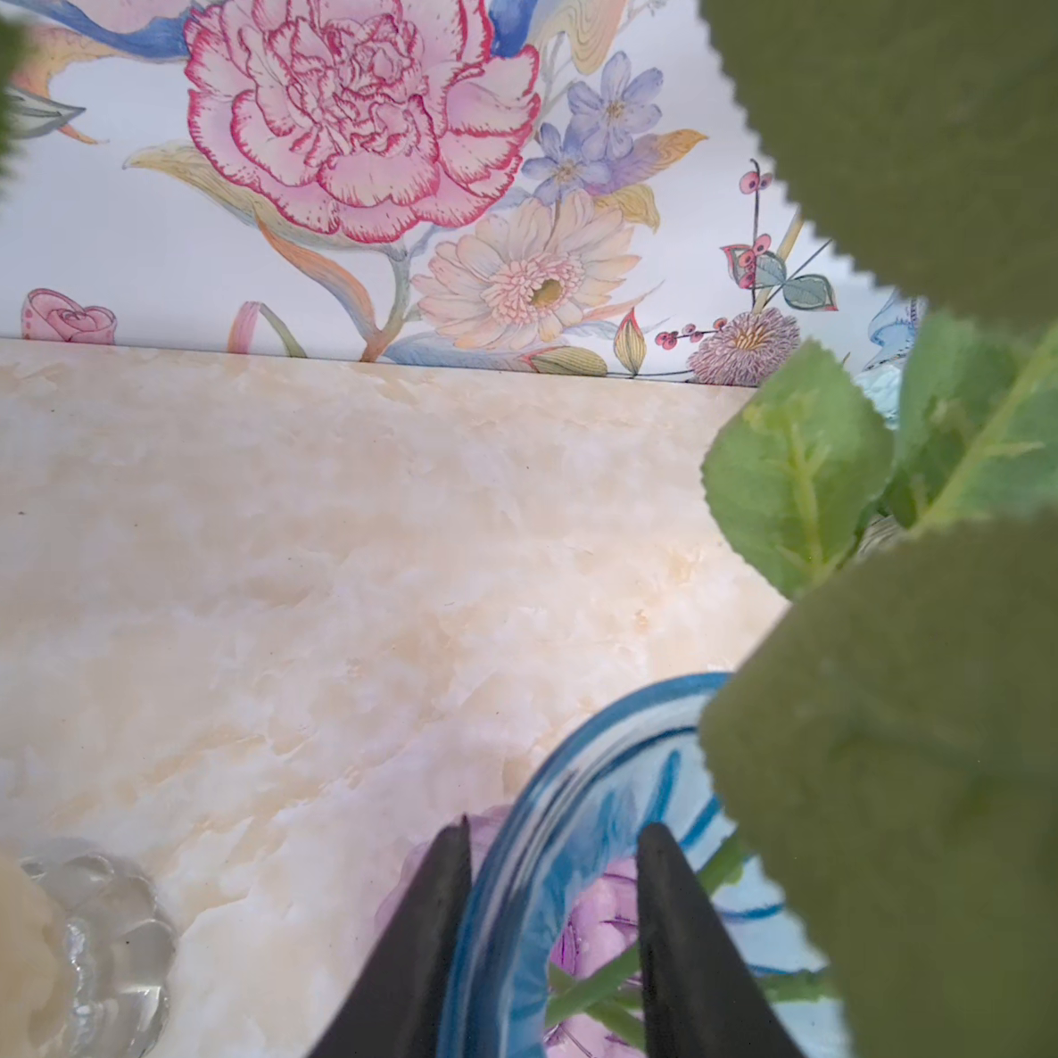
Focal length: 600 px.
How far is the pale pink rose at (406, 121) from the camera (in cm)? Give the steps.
Physical size ≈ 15.9 cm
Opposite edges: (189, 121), (533, 121)
Apparent size = 533 − 189 = 344 px
Depth = focal length × physical size / apparent size = 600 × 15.9 / 344 = 27.7 cm
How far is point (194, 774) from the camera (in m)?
0.265
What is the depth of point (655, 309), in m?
0.418
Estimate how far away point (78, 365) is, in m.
0.343
